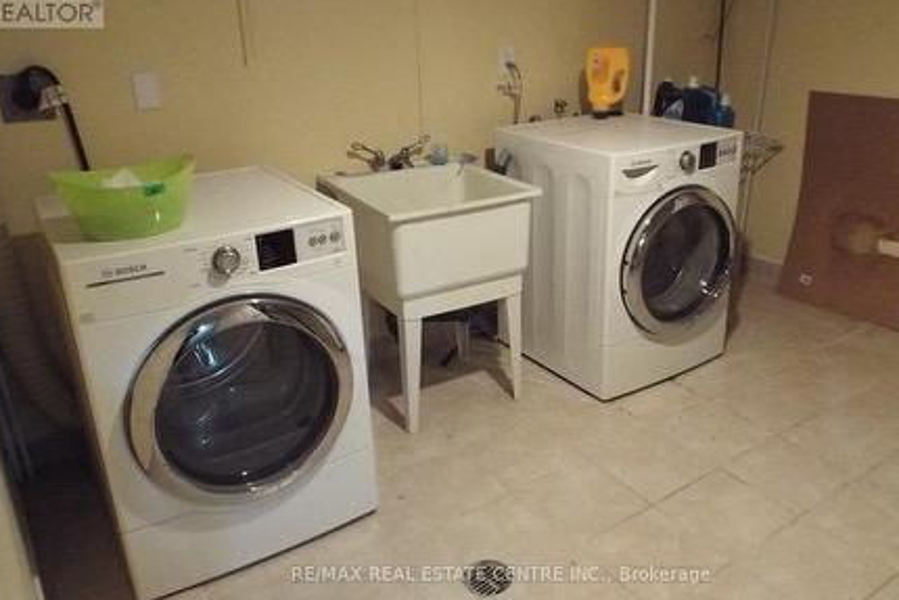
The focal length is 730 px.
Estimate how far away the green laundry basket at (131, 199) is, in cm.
153.0
